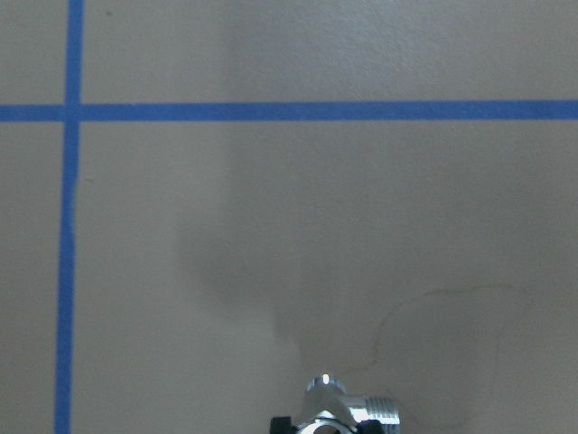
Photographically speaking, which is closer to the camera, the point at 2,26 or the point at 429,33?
the point at 429,33

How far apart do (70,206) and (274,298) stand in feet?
0.42

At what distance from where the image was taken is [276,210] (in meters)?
0.23

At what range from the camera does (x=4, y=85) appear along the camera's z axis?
0.807 ft

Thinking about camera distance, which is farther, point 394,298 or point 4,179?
point 4,179

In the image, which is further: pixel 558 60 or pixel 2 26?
pixel 2 26

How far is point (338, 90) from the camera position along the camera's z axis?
0.741 feet

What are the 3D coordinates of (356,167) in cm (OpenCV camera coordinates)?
(3.6, -2.6, 22.4)

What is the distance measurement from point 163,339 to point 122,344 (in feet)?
0.08

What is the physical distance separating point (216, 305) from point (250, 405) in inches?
2.24

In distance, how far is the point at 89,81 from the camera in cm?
24.1

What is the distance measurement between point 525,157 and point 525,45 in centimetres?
5.9

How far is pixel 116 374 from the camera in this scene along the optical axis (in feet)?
0.76

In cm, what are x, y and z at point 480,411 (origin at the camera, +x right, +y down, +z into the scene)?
(9.8, 10.1, 21.3)

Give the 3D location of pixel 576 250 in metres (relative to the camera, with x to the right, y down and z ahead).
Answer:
(0.146, 0.018, 0.211)

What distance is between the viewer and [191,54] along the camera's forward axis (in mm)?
235

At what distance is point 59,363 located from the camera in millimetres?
237

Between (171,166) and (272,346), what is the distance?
0.373ft

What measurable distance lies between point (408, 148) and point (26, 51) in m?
0.23

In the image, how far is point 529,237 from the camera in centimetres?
21.4

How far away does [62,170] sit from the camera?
0.789 ft
